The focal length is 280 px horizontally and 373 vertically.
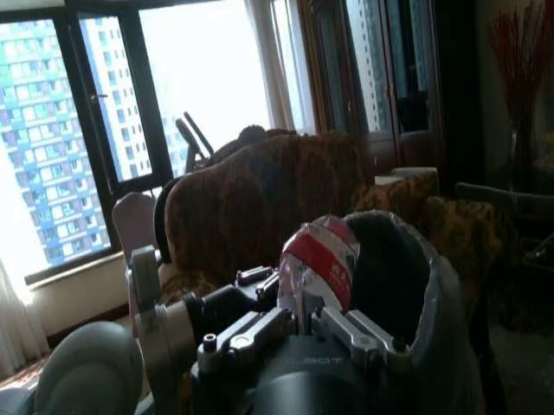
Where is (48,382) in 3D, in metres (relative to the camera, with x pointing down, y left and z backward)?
(0.123, 0.220, -0.264)

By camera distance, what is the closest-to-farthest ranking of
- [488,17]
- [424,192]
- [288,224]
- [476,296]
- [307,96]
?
[476,296], [424,192], [288,224], [488,17], [307,96]

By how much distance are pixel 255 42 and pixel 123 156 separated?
1.70 metres

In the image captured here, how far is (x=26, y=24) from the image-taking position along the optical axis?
2.51 metres

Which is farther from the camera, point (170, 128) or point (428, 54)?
point (170, 128)

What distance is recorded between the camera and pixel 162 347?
0.994 ft

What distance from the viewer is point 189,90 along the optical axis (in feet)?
9.81

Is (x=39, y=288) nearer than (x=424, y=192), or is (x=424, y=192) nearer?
(x=424, y=192)

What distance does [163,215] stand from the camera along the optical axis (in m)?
1.23

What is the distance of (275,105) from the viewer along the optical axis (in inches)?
130.37

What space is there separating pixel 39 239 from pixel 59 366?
3.17 meters

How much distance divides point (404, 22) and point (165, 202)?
2082 millimetres

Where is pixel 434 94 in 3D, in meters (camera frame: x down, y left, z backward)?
(-0.626, -1.116, -2.020)

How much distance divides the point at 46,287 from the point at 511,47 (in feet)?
13.17

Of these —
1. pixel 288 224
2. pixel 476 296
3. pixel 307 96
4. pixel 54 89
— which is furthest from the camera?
pixel 307 96

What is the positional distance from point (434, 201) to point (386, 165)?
5.305 feet

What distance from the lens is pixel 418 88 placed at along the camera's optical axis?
2.20m

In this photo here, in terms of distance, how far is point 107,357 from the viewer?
27.9 cm

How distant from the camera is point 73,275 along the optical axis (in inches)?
108.86

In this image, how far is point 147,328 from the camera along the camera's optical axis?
305mm

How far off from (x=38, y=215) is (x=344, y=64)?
321.4cm

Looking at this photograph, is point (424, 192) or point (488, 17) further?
point (488, 17)

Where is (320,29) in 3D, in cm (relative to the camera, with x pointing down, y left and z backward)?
(-154.5, -46.2, -320.0)
